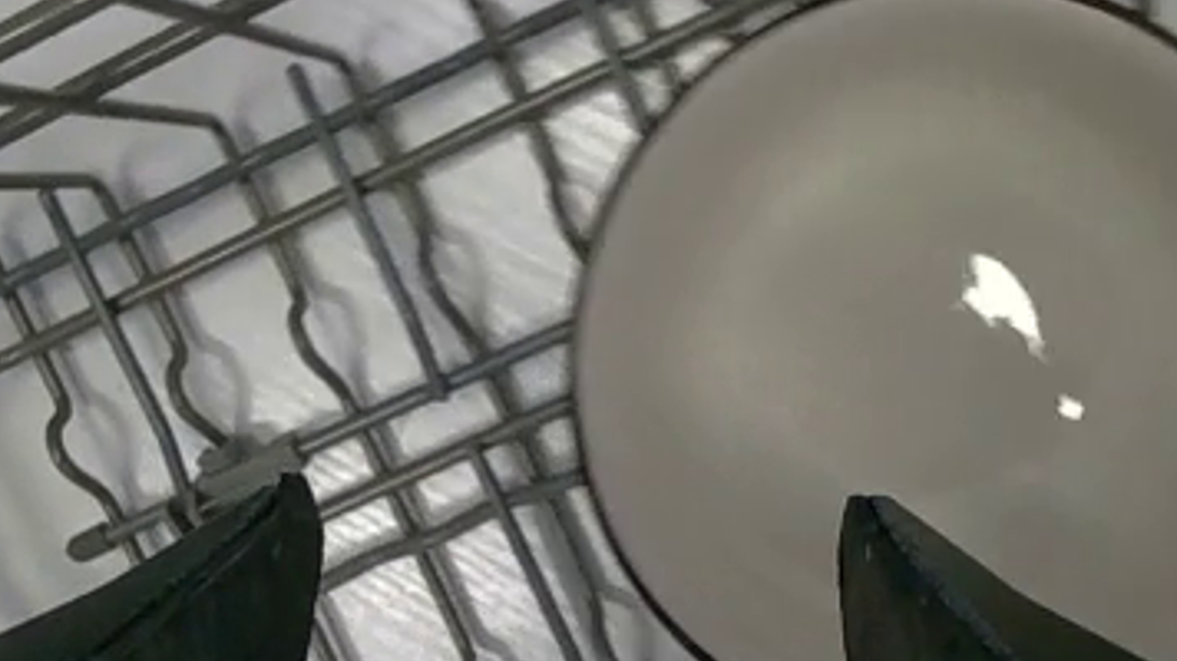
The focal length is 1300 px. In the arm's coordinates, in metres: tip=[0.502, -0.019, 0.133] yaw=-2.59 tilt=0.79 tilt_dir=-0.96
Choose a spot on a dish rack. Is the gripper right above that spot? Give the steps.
Dish rack: at (259, 190)
Where the gripper would land: (636, 396)
Error right in the image ≈ -0.080 m
Error up in the image ≈ 0.042 m
Image right, in the arm's axes = (cos(yaw), sin(yaw)) = (cos(-2.59), sin(-2.59)) = (-0.852, -0.524)
Image up, in the arm's axes = (-sin(yaw), cos(yaw)) = (0.524, -0.852)
Move = error right × image right + error up × image up = -0.080 × (-0.852, -0.524) + 0.042 × (0.524, -0.852) = (0.090, 0.006) m
New position = tip + move = (0.502, -0.019) + (0.090, 0.006) = (0.592, -0.013) m
Distance to move = √(0.090² + 0.006²) = 0.090 m
Lined up (within 0.02 m)? 0.090 ≥ 0.02, so no
